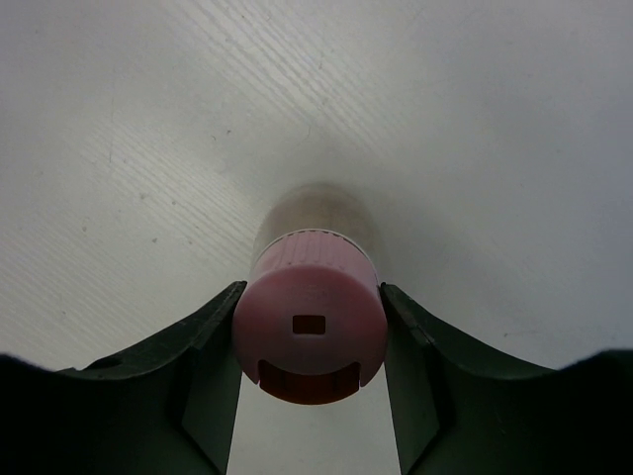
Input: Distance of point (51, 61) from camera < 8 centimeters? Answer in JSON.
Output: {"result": false}
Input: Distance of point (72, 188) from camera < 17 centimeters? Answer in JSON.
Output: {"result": false}
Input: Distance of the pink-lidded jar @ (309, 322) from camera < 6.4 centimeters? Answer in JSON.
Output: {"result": false}
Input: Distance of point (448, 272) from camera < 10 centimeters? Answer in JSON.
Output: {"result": false}
